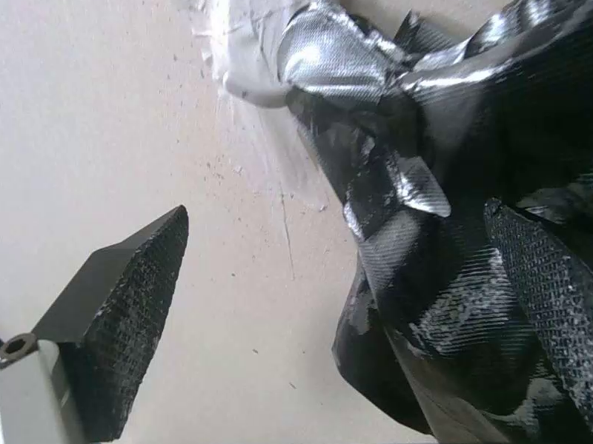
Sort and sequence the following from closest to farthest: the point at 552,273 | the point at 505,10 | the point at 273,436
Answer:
the point at 552,273 → the point at 505,10 → the point at 273,436

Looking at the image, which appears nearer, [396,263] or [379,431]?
[396,263]

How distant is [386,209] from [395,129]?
0.025 meters

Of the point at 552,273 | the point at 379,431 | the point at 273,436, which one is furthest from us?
the point at 273,436

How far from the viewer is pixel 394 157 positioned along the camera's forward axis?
0.138 meters

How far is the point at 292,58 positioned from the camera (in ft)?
0.530

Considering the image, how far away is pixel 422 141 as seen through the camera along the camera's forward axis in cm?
13.0

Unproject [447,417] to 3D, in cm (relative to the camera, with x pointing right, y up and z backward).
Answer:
(6.2, -6.0, -14.6)

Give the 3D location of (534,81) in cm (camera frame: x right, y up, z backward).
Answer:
(6.8, 3.0, -9.9)

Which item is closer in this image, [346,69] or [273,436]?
[346,69]

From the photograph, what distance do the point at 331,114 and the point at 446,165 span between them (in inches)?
1.94

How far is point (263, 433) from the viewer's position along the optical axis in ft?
1.285

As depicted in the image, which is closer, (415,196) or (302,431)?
(415,196)

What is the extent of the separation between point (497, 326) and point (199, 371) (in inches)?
14.02

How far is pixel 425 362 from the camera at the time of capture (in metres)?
0.142

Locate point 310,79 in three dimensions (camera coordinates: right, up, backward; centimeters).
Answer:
(0.6, 4.6, -15.3)

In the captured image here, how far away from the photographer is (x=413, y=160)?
134 millimetres

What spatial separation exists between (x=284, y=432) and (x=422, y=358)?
260 mm

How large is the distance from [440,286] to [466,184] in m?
0.032

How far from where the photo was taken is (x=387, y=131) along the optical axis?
0.138 meters

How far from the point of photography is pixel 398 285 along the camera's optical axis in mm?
145

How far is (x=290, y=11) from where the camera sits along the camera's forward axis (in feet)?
0.547

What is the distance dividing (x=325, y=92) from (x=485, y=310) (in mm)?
88
